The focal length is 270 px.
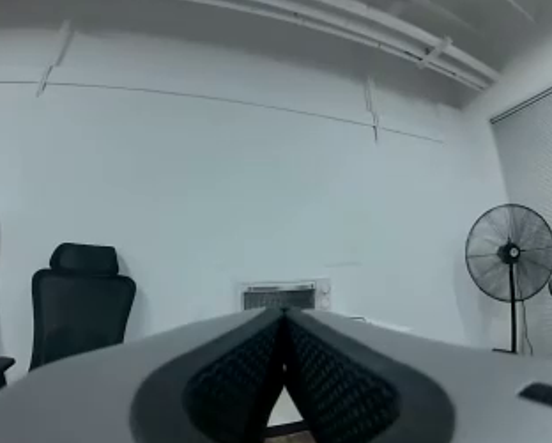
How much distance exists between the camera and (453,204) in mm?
2190

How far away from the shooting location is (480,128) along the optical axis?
2.312m

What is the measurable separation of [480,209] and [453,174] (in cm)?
50.1

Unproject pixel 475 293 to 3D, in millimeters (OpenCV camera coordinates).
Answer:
(1814, 715, 2131)

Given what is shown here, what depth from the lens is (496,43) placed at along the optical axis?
1939 millimetres

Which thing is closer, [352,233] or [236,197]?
[236,197]

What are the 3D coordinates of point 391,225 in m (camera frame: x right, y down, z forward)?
(0.870, 0.048, 1.923)

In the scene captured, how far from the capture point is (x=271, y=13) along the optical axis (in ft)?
4.811

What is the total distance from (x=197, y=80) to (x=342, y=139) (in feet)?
3.731

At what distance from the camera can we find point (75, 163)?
131.4cm

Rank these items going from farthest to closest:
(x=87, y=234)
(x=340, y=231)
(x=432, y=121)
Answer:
1. (x=432, y=121)
2. (x=340, y=231)
3. (x=87, y=234)

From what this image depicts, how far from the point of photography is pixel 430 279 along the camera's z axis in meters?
1.974

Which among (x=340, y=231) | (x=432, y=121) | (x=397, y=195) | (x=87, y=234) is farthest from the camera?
(x=432, y=121)

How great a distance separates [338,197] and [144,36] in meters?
1.844

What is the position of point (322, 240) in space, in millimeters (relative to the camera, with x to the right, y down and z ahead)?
(304, 124, 1728)

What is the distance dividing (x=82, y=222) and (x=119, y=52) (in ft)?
3.893

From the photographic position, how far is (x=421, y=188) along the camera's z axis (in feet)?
6.830

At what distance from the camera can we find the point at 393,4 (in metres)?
2.022

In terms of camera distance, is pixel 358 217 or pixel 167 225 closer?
pixel 167 225

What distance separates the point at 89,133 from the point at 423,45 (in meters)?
2.587

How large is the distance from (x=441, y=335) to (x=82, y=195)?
2.728m

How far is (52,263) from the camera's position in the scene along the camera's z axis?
1.115 m

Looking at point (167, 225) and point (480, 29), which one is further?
point (480, 29)
